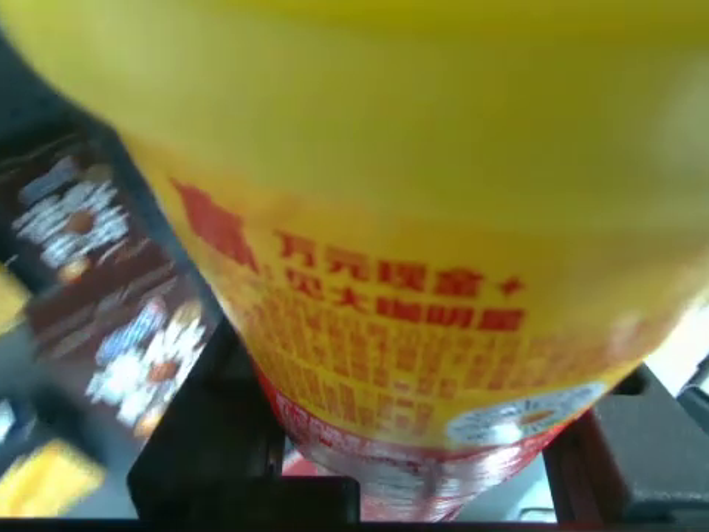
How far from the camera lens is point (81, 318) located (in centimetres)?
26.4

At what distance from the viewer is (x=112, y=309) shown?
26.7 cm

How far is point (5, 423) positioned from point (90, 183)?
0.197m

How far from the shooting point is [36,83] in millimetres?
373

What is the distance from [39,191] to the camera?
1.222ft

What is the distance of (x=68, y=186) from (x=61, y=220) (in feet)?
0.103

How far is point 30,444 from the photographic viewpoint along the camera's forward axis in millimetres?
276

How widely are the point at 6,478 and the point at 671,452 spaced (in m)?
0.333

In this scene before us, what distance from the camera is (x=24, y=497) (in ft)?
0.974

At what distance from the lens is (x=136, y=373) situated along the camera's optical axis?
29.7 centimetres

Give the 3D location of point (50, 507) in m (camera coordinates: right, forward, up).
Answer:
(-0.197, 0.319, -0.157)

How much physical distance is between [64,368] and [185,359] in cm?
7.7

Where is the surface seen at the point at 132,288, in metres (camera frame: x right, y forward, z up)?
(-0.124, 0.275, -0.013)

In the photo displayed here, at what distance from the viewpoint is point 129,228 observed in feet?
1.469

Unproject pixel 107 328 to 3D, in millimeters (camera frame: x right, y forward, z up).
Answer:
(-132, 263, -33)

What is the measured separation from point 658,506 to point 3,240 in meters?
0.453

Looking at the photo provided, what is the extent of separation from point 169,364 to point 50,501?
4.70 inches

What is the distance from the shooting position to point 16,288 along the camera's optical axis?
41.7 cm
